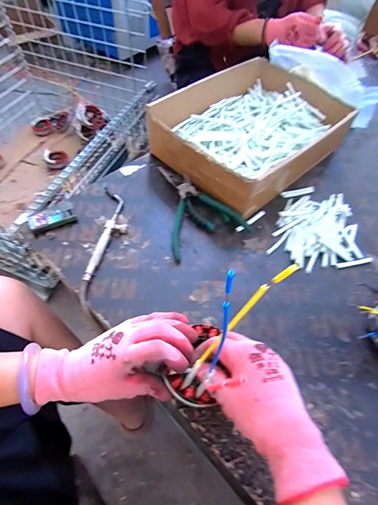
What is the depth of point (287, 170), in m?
0.505
